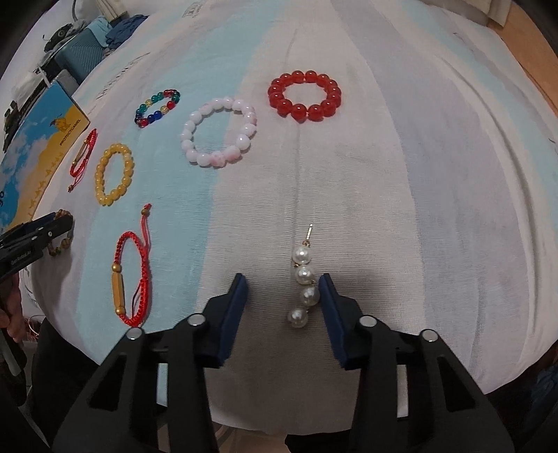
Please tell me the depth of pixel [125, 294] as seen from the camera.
0.127 meters
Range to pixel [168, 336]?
0.070 meters
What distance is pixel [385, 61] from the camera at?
0.199 meters
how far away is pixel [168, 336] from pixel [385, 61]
0.346 meters
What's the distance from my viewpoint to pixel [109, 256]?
0.139 meters
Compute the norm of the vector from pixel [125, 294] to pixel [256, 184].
0.134 meters
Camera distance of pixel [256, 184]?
0.145 meters
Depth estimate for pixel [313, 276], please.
0.119 meters
